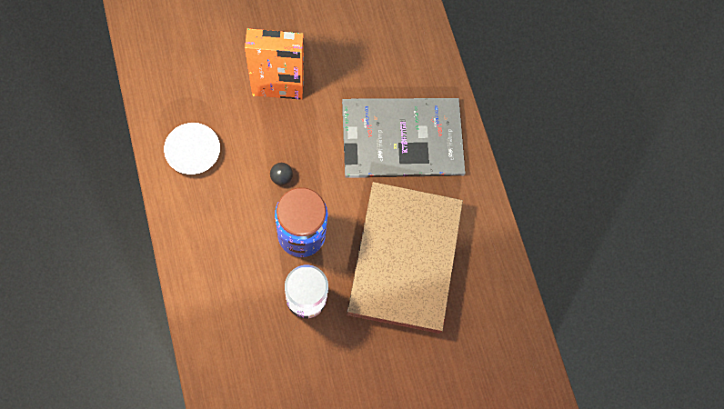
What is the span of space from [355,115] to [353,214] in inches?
7.07

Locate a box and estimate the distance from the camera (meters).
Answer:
(275, 63), 1.206 meters

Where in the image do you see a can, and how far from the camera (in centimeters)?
(306, 291), 111.6 centimeters

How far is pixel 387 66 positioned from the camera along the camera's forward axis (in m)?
1.37

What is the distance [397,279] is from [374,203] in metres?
0.14

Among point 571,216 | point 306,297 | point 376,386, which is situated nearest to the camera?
point 306,297

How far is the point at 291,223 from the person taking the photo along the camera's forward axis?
3.664 feet

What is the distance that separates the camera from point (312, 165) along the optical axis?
130.3 centimetres

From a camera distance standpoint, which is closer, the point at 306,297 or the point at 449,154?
the point at 306,297

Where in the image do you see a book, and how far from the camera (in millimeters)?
(402, 137), 1316 millimeters

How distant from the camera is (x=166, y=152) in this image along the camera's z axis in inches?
49.74

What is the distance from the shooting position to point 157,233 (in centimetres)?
124.8

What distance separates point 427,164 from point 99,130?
3.774 feet

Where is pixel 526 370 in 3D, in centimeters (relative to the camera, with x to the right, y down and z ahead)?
(27.2, 27.5, 122.9)

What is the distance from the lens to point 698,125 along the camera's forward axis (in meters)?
2.22

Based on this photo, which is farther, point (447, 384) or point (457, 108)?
point (457, 108)

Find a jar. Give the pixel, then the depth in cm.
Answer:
[301,222], 111.8 cm

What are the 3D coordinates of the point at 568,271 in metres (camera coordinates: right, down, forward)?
(0.571, 0.185, 2.059)

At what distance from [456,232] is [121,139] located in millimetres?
1187

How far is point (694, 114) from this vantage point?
2.23 meters

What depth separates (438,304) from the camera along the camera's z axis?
1213 mm
